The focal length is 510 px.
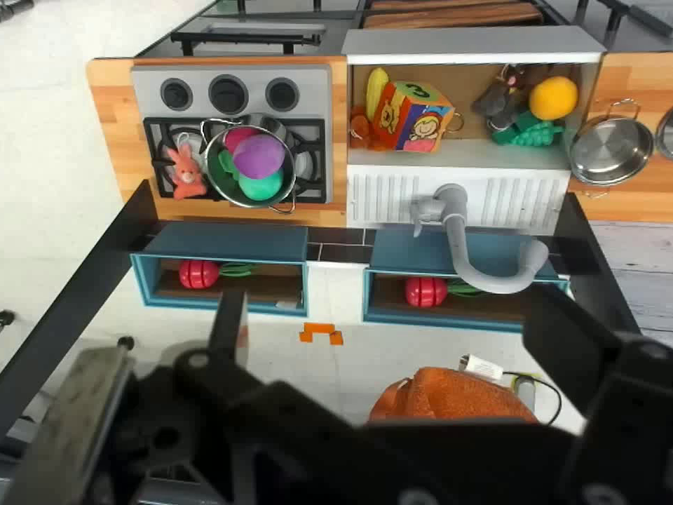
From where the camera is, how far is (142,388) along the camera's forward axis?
109mm

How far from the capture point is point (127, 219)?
88.3 cm

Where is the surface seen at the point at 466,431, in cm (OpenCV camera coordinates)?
(2.3, 3.2, 9.3)

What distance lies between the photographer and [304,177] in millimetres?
822

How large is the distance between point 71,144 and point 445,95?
1.24 meters

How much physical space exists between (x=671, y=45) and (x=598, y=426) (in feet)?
2.60

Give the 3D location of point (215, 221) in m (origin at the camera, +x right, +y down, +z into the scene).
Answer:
(-0.224, -0.056, 0.938)

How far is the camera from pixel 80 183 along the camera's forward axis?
163.4 centimetres

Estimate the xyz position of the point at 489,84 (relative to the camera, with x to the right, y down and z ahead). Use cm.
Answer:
(22.9, -25.2, 78.8)

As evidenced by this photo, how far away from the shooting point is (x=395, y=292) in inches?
36.01

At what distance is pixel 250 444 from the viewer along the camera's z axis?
0.09 m

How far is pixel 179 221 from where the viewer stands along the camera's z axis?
3.158 ft

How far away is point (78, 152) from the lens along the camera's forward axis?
156.9cm

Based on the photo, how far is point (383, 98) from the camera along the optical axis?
806mm

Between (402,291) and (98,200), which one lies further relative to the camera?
(98,200)

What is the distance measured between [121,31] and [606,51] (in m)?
1.15

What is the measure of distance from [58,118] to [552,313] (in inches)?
66.37

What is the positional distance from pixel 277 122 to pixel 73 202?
1.21 m

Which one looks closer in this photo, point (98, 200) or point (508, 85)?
point (508, 85)

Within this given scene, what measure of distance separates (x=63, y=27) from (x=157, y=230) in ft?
2.59

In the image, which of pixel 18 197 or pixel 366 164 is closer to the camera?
pixel 366 164
